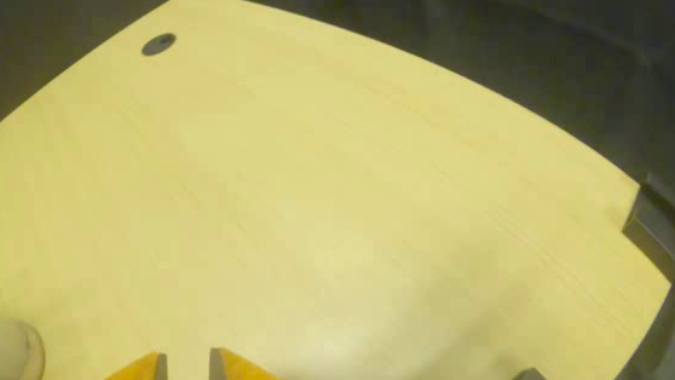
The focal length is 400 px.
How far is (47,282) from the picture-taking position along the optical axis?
268 mm

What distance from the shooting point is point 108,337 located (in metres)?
0.23

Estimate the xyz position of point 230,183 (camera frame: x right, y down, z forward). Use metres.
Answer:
(-0.083, -0.007, 0.306)

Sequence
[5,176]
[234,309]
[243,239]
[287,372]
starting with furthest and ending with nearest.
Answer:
[5,176], [243,239], [234,309], [287,372]

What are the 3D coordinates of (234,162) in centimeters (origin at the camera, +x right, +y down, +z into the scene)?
(-8.4, -2.6, 31.9)

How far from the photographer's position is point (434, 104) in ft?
1.05

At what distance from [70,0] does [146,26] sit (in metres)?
0.14

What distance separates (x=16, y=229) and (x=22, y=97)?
35.9 cm

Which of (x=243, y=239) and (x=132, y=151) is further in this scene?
(x=132, y=151)

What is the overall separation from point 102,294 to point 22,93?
20.25 inches

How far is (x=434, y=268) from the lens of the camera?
0.24m

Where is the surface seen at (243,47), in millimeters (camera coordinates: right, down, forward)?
(-96, -190, 435)

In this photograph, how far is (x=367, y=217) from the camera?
26.7 cm

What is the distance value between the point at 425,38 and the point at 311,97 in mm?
340

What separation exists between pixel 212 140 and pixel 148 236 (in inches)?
4.47

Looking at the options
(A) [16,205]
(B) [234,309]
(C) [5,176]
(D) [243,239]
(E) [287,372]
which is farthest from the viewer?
(C) [5,176]

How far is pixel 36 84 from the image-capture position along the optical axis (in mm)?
515

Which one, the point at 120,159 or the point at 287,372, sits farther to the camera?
the point at 120,159

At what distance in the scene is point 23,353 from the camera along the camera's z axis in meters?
0.21

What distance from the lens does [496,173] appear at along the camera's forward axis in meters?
0.27

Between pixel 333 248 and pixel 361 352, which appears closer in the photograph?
pixel 361 352

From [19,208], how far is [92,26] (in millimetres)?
396

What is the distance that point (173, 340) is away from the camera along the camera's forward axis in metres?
0.23
